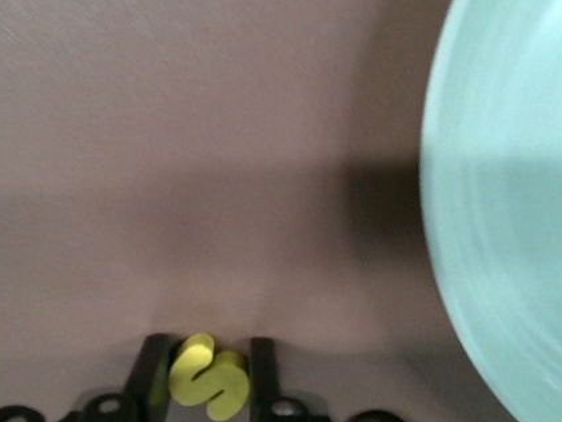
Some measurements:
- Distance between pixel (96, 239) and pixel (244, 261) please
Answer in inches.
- 1.7 in
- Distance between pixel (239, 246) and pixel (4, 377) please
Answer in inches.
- 3.4 in
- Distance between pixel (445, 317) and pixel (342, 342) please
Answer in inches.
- 1.2 in
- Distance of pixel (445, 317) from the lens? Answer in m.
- 0.157 m
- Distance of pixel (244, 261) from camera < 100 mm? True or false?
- false
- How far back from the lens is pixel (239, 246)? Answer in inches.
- 6.0 in
